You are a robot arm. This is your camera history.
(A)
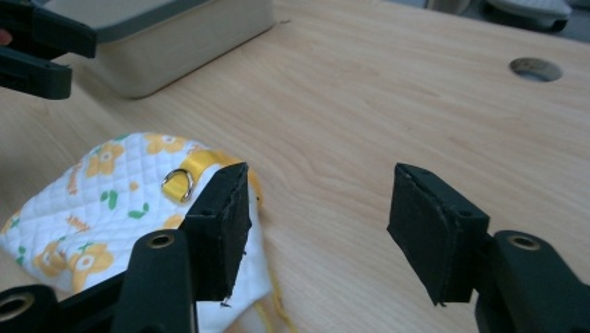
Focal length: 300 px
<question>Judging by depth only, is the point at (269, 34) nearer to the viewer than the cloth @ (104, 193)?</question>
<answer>no</answer>
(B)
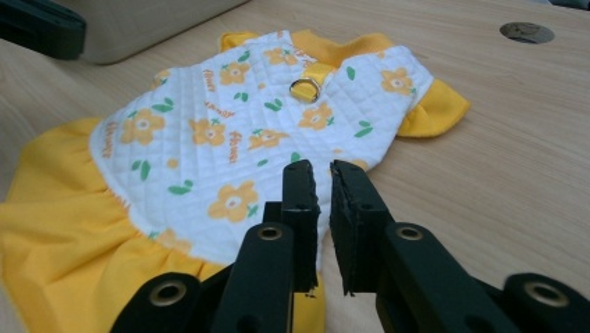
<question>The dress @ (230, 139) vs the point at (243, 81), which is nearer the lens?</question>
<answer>dress @ (230, 139)</answer>
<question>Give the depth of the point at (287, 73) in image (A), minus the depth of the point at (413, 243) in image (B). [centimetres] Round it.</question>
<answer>30</answer>
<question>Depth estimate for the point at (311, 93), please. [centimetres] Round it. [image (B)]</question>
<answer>24</answer>
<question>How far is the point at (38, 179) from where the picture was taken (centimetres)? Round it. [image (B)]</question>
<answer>21</answer>
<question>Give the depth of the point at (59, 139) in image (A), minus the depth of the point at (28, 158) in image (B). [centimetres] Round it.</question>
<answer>10</answer>
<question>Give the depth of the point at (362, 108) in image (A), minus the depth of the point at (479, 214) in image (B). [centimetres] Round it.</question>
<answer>13</answer>
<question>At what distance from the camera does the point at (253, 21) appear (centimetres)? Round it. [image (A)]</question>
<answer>41</answer>
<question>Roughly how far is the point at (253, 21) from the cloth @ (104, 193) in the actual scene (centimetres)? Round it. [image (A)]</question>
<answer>31</answer>
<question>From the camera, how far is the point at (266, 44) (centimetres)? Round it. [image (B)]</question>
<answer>28</answer>
